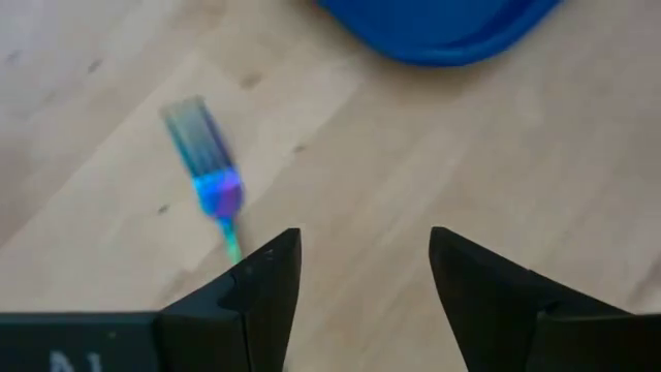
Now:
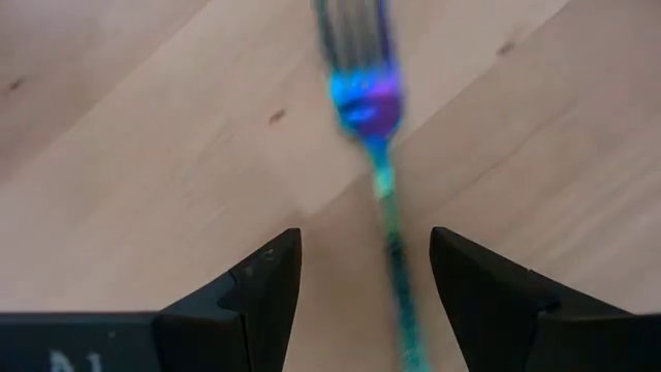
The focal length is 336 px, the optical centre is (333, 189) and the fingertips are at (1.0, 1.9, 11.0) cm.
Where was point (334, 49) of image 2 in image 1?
[191, 160]
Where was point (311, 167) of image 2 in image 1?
[188, 240]
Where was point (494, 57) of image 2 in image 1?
[291, 155]
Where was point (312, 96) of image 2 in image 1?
[183, 194]
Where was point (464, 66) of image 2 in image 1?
[274, 163]
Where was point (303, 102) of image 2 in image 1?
[179, 200]
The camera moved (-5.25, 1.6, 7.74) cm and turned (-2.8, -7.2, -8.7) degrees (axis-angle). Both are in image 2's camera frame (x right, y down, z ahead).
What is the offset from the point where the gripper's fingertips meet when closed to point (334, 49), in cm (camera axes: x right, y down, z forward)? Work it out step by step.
Same point in image 1: (191, 160)
Lens distortion: small
With the camera's turn undone = (191, 160) rotated by (2.8, 7.2, 8.7) degrees = (244, 128)
Shift in x = 244 − 334 = -90 px
Pixels from centre = 244 − 333 = -89 px
Depth = (focal length × move right − pixels from centre × move ahead) ÷ shift = (336 × (-5.25) − (-89) × 7.74) ÷ (-90) = (-1764 − (-688.86)) ÷ (-90) = -1075.14 ÷ (-90) = 11.9 cm
Right of the camera = (x − centre x) × depth ÷ focal length = (334 − 333) × 11.9 ÷ 336 = 0.0 cm
Down from the camera = (y − centre y) × depth ÷ focal length = (49 − 189) × 11.9 ÷ 336 = -5.0 cm
Offset = (right, down, depth) − fingertips = (0.0, -5.0, 11.9) − (1.0, 1.9, 11.0) = (-1.0, -6.9, 0.9) cm
Would closing now pinch that exact spot? no
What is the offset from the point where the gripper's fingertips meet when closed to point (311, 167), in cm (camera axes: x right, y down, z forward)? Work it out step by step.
Same point in image 1: (188, 240)
Lens distortion: small
With the camera's turn undone = (188, 240) rotated by (2.8, 7.2, 8.7) degrees = (232, 203)
Shift in x = 232 − 311 = -79 px
Pixels from centre = 232 − 333 = -101 px
Depth = (focal length × move right − pixels from centre × move ahead) ÷ shift = (336 × (-5.25) − (-101) × 7.74) ÷ (-79) = (-1764 − (-781.74)) ÷ (-79) = -982.26 ÷ (-79) = 12.4 cm
Right of the camera = (x − centre x) × depth ÷ focal length = (311 − 333) × 12.4 ÷ 336 = -0.8 cm
Down from the camera = (y − centre y) × depth ÷ focal length = (167 − 189) × 12.4 ÷ 336 = -0.8 cm
Offset = (right, down, depth) − fingertips = (-0.8, -0.8, 12.4) − (1.0, 1.9, 11.0) = (-1.8, -2.7, 1.4) cm
Would closing now pinch that exact spot? no
